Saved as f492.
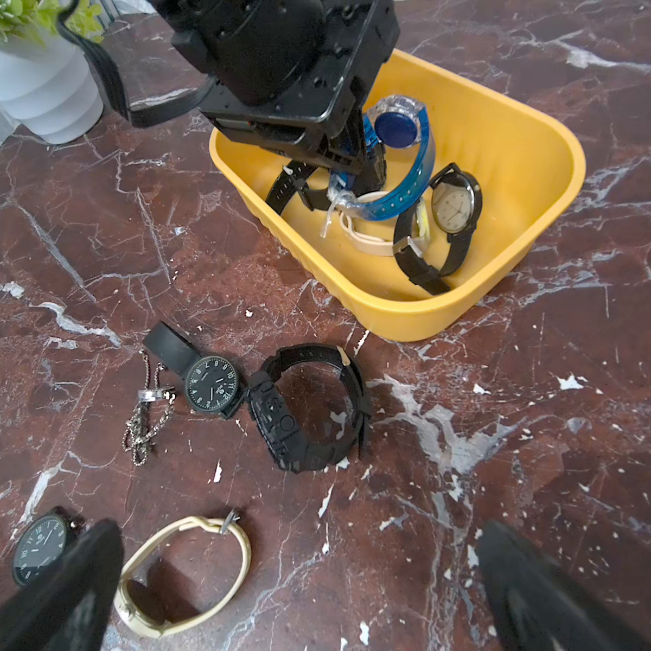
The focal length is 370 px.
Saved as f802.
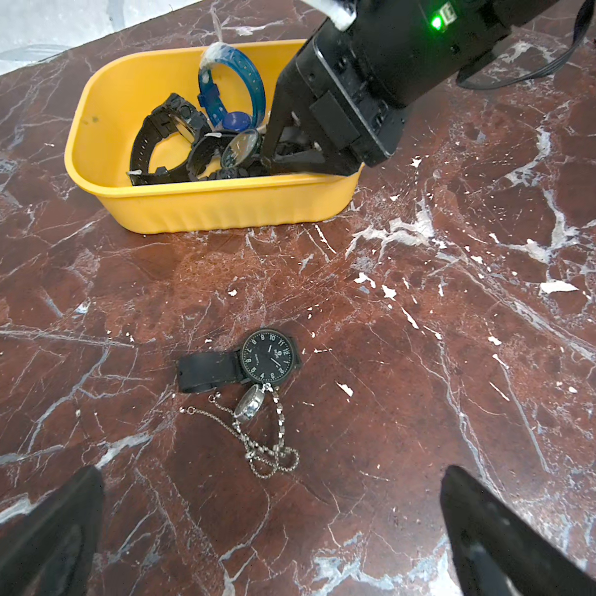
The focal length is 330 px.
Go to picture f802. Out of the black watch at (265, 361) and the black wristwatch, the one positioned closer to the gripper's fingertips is the black watch.
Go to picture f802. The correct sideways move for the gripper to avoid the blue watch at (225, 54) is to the right.
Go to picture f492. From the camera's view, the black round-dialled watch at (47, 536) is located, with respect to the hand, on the left.
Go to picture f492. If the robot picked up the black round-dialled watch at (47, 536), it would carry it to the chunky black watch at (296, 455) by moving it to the right in the frame.
